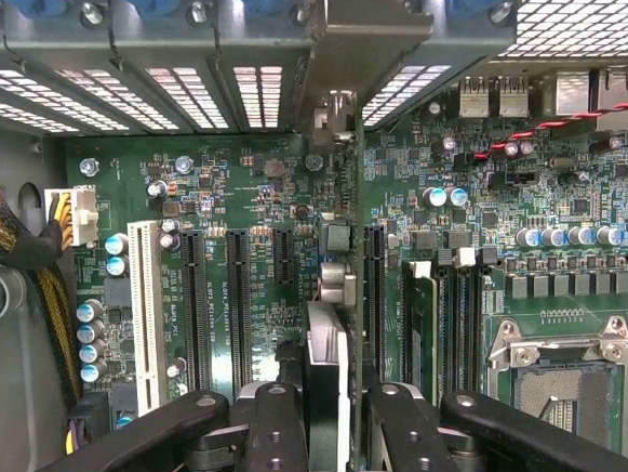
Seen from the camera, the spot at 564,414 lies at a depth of 21.4cm.
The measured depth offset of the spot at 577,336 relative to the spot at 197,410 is 11.6cm.
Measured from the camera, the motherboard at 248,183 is 19.3cm away.
